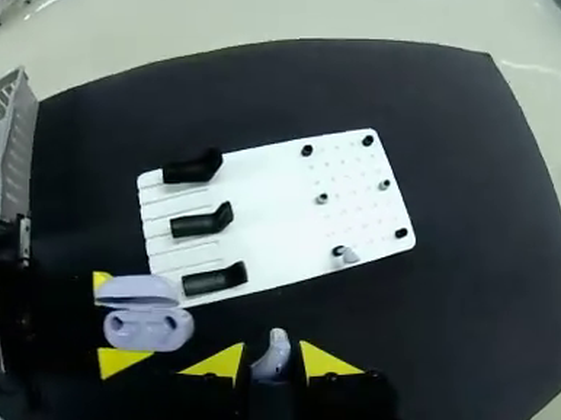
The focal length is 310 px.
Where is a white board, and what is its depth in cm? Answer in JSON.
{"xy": [285, 234], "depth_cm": 32.7}
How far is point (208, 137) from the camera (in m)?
0.348
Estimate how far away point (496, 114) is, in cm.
41.0
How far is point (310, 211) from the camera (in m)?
0.335
